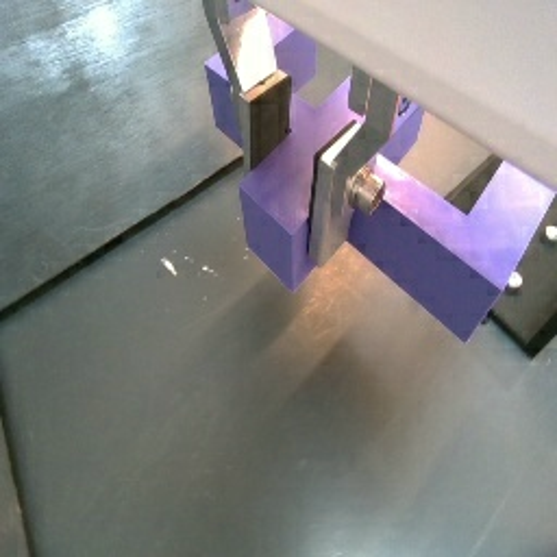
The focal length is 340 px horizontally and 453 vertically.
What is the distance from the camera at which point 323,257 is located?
0.479 feet

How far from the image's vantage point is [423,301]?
0.483 feet

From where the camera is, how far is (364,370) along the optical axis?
21.3cm

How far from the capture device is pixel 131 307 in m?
0.241

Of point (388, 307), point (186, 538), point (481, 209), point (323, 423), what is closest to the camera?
point (481, 209)

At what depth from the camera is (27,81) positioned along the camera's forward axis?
0.237 m

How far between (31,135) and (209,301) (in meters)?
0.154

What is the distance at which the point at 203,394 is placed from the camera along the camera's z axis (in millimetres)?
209

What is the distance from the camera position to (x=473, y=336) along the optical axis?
222 millimetres

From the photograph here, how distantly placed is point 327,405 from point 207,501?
0.257ft

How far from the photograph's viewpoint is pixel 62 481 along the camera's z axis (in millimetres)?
188

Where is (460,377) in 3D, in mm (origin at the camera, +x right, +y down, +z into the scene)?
(116, 45, 209)

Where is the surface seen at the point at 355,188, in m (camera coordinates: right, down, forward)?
(0.031, -0.025, 0.124)

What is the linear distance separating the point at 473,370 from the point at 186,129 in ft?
0.819

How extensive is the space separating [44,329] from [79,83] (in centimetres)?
13.7

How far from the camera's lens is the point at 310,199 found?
0.452 ft

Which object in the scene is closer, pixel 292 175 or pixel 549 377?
pixel 292 175

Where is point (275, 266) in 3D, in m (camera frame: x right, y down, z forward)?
(0.002, -0.005, 0.157)

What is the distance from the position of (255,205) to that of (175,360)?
114 millimetres

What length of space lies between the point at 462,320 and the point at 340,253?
12.7cm

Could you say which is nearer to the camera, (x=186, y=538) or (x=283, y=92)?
(x=283, y=92)

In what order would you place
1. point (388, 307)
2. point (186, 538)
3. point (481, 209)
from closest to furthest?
point (481, 209), point (186, 538), point (388, 307)

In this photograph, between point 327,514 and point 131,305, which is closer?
point 327,514
